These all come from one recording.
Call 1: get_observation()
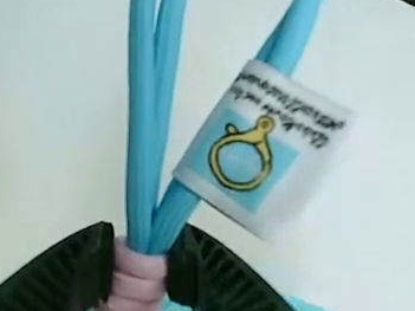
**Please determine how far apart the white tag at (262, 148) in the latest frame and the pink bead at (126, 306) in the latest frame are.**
Measured in 3D, the distance from the white tag at (262, 148) in the latest frame to the pink bead at (126, 306) in the latest frame is 5.3 cm.

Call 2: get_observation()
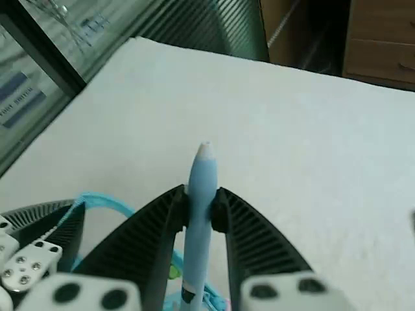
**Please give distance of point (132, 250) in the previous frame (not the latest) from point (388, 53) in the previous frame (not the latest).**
Between point (132, 250) in the previous frame (not the latest) and point (388, 53) in the previous frame (not the latest), the distance is 38.4 cm.

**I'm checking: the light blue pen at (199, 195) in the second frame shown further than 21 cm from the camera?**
no

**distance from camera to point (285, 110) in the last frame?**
The estimated depth of point (285, 110) in the last frame from the camera is 49.2 cm.

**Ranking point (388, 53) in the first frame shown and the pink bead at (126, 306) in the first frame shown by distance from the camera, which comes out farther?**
Of point (388, 53) in the first frame shown and the pink bead at (126, 306) in the first frame shown, the more distant from the viewpoint is point (388, 53) in the first frame shown.

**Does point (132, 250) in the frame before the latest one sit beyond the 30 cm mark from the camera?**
no

